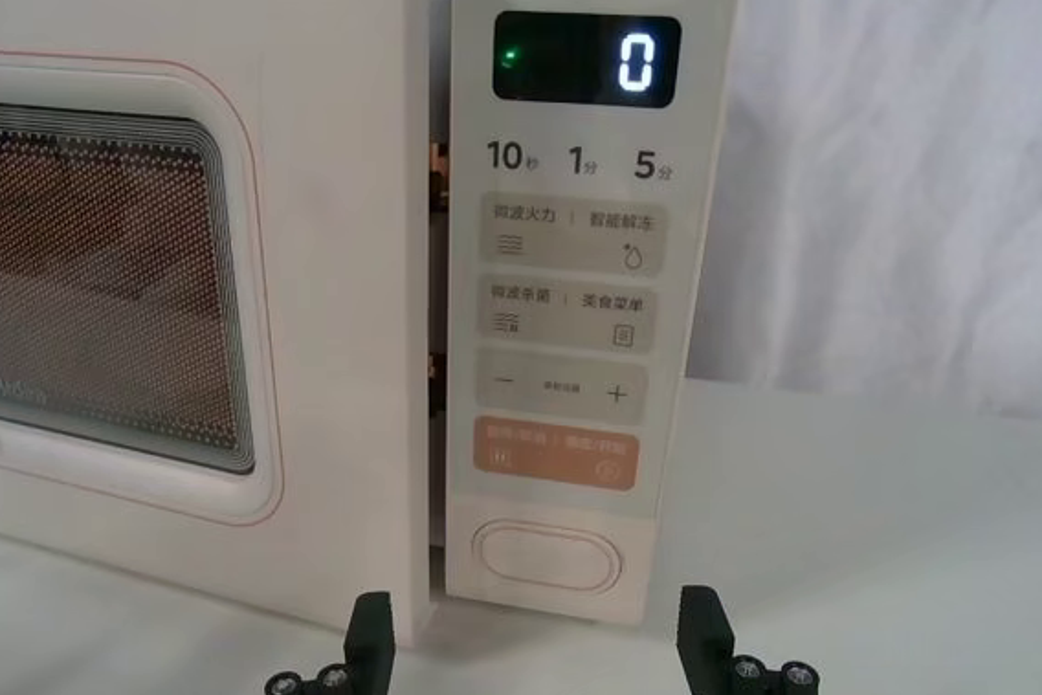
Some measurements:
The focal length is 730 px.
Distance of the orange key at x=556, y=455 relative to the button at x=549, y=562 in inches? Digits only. 1.9
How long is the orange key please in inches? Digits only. 2.3
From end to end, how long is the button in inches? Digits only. 2.2
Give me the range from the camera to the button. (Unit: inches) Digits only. 11.1
